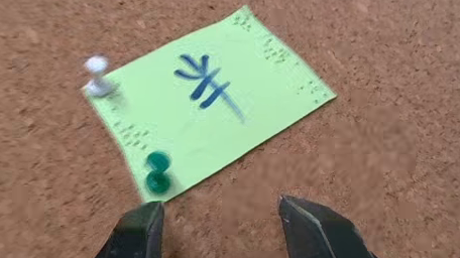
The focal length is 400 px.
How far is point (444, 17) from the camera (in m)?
0.17
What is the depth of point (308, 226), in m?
0.08
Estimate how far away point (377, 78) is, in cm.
15.0
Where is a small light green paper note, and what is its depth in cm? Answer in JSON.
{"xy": [222, 89], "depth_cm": 14.2}
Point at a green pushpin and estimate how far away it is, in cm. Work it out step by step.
Position in the image: (156, 180)
Endpoints: (157, 151), (157, 194)
Size in pixels = 194 - 151 = 43 px
Physical size ≈ 1.3 cm
Distance from the camera = focal length · physical size / size in pixels = 400 · 1.3 / 43 = 12.1 cm
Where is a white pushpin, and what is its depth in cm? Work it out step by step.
Position in the image: (99, 87)
Endpoints: (99, 55), (99, 96)
Size in pixels = 96 - 55 = 41 px
Physical size ≈ 1.4 cm
Distance from the camera = focal length · physical size / size in pixels = 400 · 1.4 / 41 = 13.7 cm
